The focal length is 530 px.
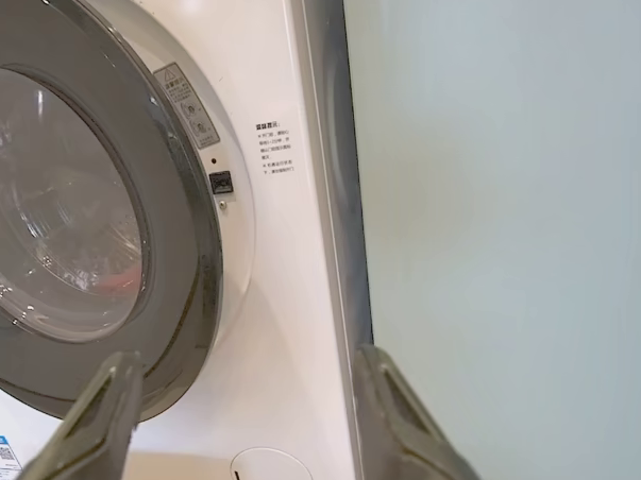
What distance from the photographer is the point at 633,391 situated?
57.1 centimetres

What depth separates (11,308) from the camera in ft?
2.059

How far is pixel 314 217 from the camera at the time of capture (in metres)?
0.526

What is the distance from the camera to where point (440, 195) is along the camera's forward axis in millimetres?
512

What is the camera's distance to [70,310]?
624 millimetres

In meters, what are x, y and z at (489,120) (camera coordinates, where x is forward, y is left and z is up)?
(0.484, -0.145, 0.102)

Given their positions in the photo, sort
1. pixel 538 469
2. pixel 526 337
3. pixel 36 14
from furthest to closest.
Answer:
pixel 538 469, pixel 526 337, pixel 36 14

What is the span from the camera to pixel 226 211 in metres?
0.546

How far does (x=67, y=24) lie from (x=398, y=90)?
28.9cm

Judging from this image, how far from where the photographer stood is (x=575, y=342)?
0.556 metres

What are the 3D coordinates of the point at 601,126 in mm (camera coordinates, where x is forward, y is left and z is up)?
(478, -235, 94)

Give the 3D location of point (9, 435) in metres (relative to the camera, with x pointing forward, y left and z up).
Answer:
(0.727, 0.484, -0.307)

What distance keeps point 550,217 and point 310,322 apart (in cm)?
25.4

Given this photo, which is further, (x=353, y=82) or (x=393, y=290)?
(x=393, y=290)

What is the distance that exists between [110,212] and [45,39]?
195mm

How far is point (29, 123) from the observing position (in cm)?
54.0

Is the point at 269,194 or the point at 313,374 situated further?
the point at 313,374

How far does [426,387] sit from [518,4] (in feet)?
1.269

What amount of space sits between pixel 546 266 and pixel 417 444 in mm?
493

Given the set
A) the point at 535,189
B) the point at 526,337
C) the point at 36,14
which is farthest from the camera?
the point at 526,337

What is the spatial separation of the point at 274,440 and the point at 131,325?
0.238 m

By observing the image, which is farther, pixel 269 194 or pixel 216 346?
pixel 216 346

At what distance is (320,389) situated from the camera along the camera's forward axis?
0.606m
